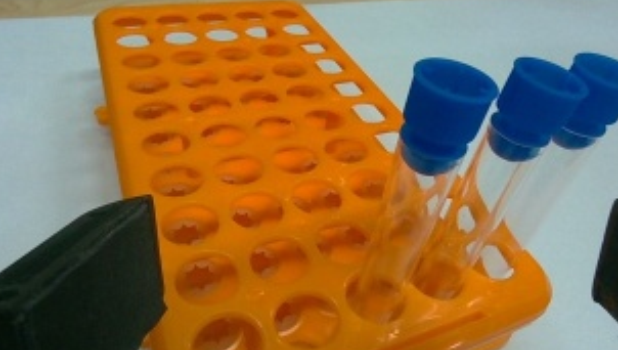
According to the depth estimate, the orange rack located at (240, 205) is 15.9 centimeters from the camera.
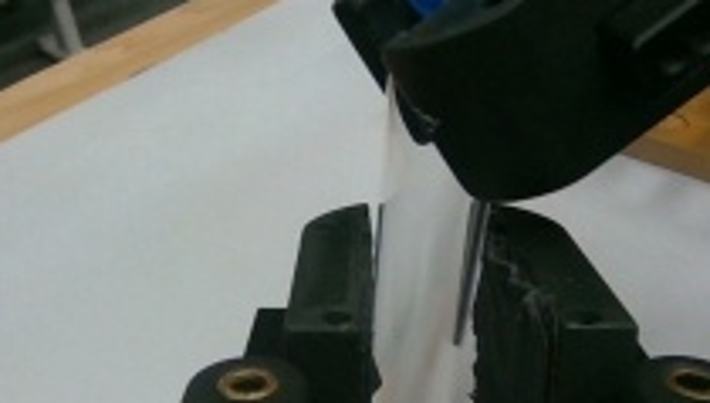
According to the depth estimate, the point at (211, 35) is 55.2 centimeters from the camera.
